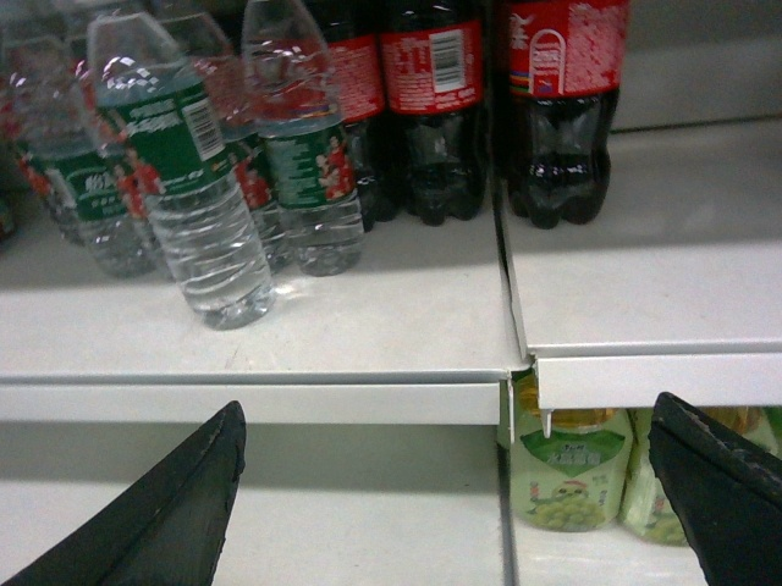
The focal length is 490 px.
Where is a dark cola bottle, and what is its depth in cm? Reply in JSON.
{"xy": [566, 43], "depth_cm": 31.5}
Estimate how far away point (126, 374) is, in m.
0.331
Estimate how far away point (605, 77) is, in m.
0.330
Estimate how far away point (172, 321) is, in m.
0.374
